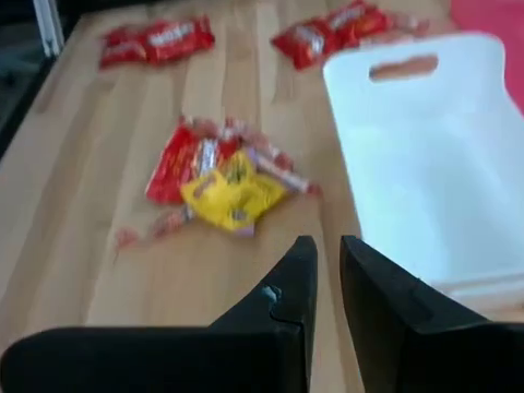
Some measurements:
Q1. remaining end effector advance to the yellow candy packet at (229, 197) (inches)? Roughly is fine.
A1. 6

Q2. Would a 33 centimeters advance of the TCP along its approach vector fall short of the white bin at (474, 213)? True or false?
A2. false

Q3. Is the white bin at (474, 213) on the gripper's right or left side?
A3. right

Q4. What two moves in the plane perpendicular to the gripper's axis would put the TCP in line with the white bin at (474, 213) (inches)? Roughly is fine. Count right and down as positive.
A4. 5, 2

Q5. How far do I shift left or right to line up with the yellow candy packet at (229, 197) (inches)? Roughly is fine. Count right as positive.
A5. -3

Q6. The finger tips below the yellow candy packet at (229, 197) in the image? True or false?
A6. true

